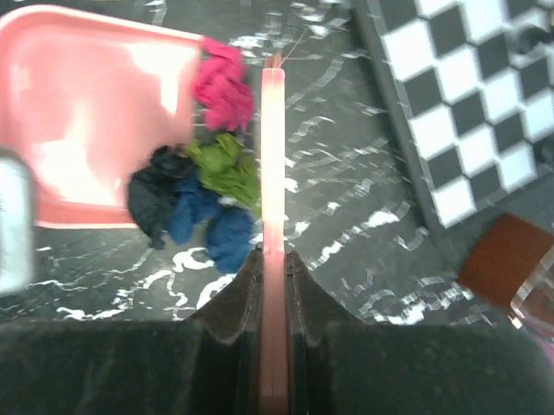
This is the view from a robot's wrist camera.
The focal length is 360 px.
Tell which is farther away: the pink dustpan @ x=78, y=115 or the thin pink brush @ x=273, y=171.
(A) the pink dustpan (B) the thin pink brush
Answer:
A
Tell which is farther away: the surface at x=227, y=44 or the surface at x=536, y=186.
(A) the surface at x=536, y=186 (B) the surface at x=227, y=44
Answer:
A
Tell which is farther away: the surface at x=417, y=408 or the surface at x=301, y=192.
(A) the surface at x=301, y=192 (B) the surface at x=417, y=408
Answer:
A
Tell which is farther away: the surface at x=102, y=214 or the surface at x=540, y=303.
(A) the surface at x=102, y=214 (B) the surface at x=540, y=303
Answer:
B
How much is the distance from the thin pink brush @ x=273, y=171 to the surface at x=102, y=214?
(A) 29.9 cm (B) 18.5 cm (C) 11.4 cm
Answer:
B
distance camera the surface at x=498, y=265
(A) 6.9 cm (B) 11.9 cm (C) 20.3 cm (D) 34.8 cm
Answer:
D
